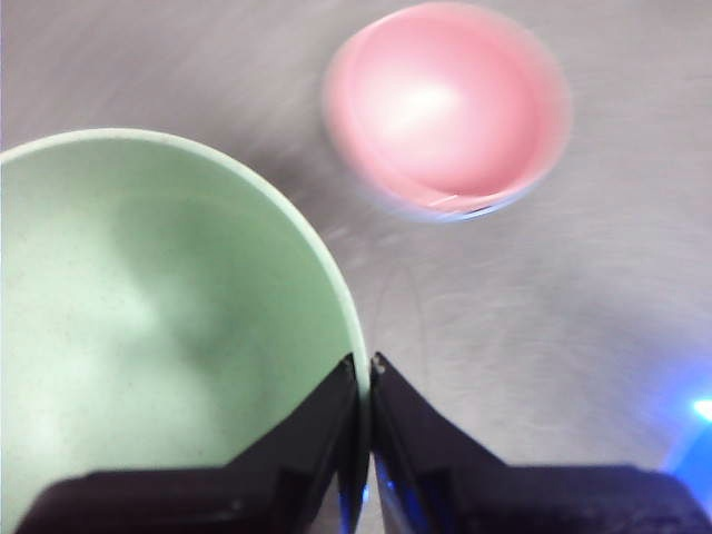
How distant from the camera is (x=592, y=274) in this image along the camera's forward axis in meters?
0.40

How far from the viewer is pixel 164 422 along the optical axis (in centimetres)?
18.2

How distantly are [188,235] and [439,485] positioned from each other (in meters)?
0.14

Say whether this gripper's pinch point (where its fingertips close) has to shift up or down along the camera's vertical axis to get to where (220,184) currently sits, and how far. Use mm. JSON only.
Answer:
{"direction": "up", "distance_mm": 52}

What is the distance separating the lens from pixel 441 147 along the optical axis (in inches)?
16.83

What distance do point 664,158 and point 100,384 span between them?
419 millimetres

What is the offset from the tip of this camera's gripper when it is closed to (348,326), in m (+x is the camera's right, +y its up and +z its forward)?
(-0.004, 0.011, 0.002)

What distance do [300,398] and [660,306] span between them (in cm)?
32.7

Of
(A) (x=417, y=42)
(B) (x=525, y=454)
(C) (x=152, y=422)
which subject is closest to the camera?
(C) (x=152, y=422)

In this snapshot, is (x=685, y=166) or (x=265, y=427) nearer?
(x=265, y=427)

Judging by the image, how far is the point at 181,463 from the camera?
17.9 cm

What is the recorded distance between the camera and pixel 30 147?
0.457 ft

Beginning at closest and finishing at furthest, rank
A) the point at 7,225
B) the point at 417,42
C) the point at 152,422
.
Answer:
the point at 7,225 → the point at 152,422 → the point at 417,42

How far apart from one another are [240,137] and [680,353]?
1.345ft

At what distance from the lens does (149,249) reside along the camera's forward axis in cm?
17.6

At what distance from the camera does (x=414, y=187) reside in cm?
39.3

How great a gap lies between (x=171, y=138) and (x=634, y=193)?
1.232 ft

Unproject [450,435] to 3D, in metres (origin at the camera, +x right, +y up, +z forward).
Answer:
(0.015, -0.029, 0.089)

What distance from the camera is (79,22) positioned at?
1.765 ft

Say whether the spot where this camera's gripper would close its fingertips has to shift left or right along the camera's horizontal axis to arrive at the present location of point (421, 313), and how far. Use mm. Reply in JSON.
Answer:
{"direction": "right", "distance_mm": 47}

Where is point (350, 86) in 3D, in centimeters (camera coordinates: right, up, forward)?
(-1.1, 14.6, 40.7)

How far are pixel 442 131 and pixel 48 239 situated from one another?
33.2 cm

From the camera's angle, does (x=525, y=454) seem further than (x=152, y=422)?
Yes

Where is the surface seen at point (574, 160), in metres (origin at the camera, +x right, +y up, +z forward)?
(0.172, 0.088, 0.416)

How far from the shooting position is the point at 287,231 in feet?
0.48

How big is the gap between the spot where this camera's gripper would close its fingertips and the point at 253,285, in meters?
0.06

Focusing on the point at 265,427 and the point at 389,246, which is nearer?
the point at 265,427
